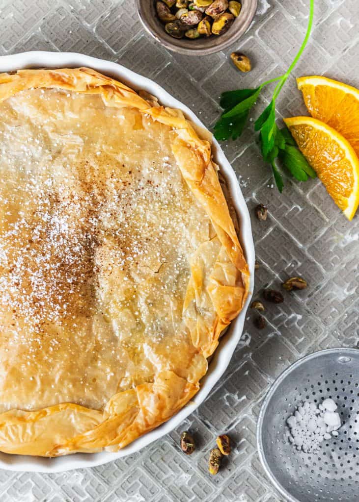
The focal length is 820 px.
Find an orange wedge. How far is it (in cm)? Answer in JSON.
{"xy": [329, 160], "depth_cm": 53.6}
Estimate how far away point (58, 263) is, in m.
0.48
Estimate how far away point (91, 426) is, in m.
0.48
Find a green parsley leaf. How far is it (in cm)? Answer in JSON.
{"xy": [234, 97], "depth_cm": 53.5}
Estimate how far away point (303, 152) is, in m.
0.54
